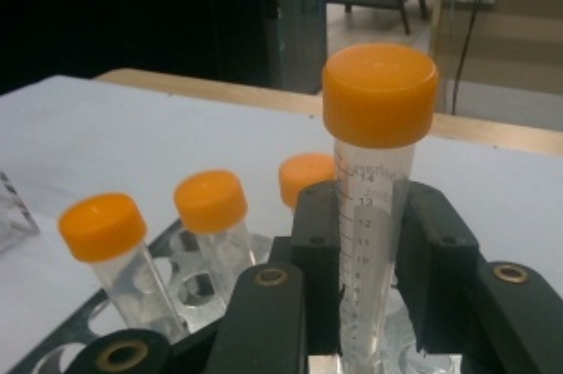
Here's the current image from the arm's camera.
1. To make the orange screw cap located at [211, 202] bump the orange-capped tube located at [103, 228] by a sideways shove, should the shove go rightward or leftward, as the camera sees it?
Leftward
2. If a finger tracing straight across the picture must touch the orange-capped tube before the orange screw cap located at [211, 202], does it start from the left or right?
Left
